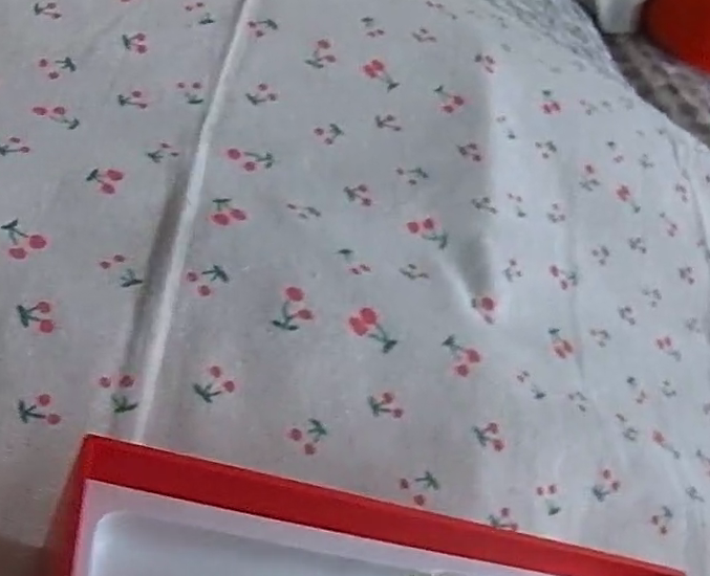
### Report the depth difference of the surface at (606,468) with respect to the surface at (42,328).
Around 0.080 m.

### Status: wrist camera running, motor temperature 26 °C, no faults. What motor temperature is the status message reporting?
The reported motor temperature is 26 °C.

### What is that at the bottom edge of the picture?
It's a box or tray with a red rim and a white inside.

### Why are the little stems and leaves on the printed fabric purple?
They aren't purple; the stems and leaves are green.

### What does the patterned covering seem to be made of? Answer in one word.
Fabric

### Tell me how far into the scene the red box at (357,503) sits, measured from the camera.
Around 0.170 m.

